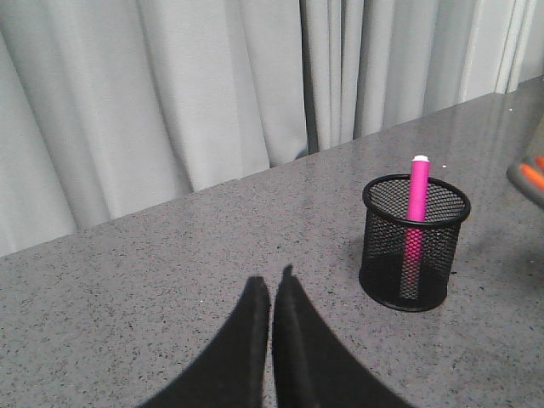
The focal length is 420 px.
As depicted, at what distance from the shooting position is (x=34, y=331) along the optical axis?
0.37 metres

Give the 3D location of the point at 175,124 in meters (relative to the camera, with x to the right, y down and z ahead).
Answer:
(-0.127, -0.081, 0.547)

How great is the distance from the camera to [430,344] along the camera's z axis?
13.53 inches

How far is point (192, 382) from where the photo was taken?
66 millimetres

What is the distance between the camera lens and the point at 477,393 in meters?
0.31

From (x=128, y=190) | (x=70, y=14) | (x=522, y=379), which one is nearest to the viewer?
(x=522, y=379)

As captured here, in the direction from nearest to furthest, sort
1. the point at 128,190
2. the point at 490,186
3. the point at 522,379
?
the point at 522,379, the point at 128,190, the point at 490,186

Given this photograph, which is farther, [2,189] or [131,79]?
[131,79]

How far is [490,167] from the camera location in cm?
61.6

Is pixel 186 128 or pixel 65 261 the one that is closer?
pixel 65 261

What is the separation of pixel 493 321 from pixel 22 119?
479 millimetres

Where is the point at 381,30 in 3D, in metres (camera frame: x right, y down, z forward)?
(0.175, -0.252, 0.679)

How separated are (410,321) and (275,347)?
11.92 inches

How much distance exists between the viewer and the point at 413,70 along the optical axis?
77.1cm

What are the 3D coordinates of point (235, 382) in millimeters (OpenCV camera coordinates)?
(-6, 31, 66)

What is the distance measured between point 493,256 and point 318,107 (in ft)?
1.16

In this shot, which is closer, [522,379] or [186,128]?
[522,379]

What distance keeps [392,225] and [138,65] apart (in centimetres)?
33.4

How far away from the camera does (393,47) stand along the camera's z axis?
734 mm

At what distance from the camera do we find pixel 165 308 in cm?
38.9

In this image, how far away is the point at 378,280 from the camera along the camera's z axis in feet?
1.26

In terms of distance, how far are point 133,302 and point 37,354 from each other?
8.5 centimetres

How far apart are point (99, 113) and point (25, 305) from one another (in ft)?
0.68
